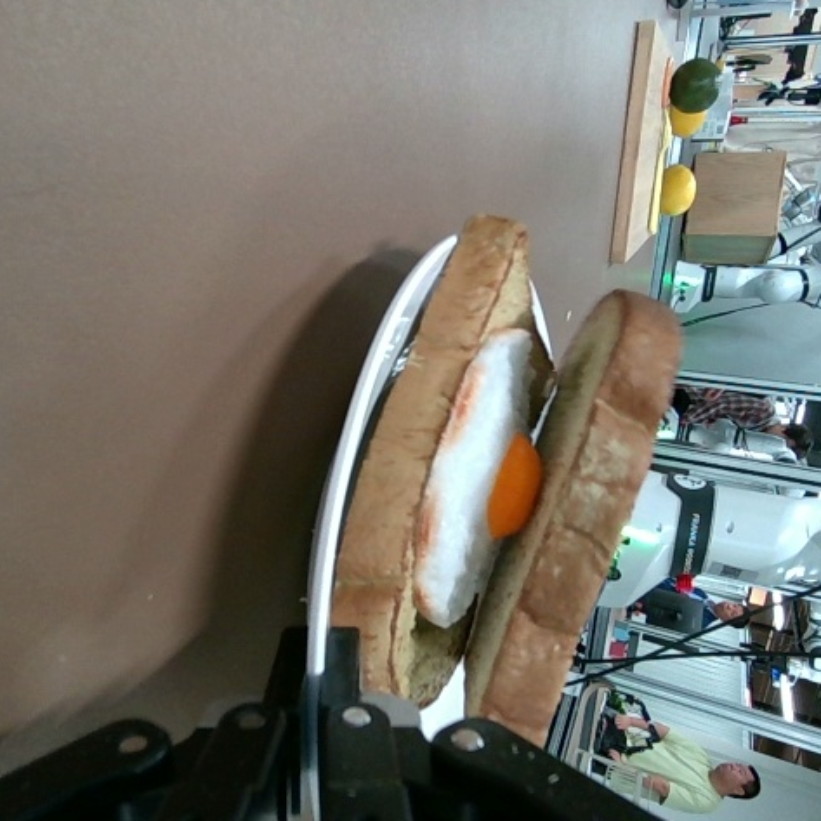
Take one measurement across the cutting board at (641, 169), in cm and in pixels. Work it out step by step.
Real size ≈ 24.3 cm
Opposite edges: (631, 256), (658, 27)
Apparent size = √((658 - 631)² + (256 - 27)²) = 231 px
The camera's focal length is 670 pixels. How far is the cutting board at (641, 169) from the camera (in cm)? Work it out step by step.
Depth = focal length × real size / apparent size = 670 × 24.3 / 231 = 70.5 cm
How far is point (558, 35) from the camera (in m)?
0.378
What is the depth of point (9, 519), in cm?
10.4
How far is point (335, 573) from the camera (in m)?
0.163
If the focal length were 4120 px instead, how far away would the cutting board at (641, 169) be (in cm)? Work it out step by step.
Depth = focal length × real size / apparent size = 4120 × 24.3 / 231 = 433.4 cm
